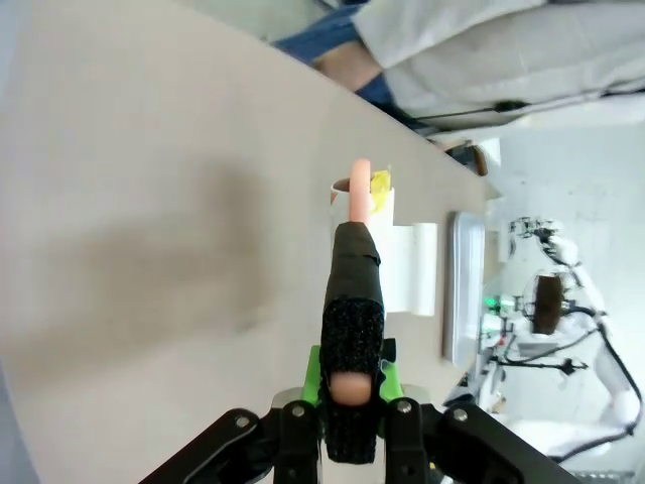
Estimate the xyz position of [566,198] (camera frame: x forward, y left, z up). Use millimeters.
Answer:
(3045, -2424, 489)

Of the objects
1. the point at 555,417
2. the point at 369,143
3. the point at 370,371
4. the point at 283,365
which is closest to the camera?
the point at 370,371

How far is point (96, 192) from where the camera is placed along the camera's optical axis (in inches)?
7.46

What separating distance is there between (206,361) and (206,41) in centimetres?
24.9

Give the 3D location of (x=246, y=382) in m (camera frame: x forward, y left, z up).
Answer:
(0.298, 0.066, -0.117)

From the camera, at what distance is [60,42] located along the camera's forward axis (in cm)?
15.3

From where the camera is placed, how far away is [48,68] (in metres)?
0.151

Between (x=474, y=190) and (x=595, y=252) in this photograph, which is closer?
(x=474, y=190)

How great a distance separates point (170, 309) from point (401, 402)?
0.187 meters

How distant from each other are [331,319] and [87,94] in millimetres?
196

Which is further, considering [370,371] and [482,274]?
[482,274]

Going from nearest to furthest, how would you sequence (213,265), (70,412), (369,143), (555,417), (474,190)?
(70,412), (213,265), (369,143), (474,190), (555,417)

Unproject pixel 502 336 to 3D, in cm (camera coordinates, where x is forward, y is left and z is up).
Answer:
(194.6, -106.5, -52.6)

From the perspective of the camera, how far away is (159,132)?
0.223 metres

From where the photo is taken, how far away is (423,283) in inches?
16.05

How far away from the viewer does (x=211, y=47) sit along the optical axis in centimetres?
24.9

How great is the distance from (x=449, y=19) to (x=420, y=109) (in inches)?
8.21

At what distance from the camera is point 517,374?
3207mm

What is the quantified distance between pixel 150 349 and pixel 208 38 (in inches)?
9.27

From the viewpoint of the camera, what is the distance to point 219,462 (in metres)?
0.083

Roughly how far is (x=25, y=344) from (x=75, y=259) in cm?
6.0

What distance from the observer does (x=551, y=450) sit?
769 millimetres

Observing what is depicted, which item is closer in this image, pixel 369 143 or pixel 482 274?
pixel 369 143
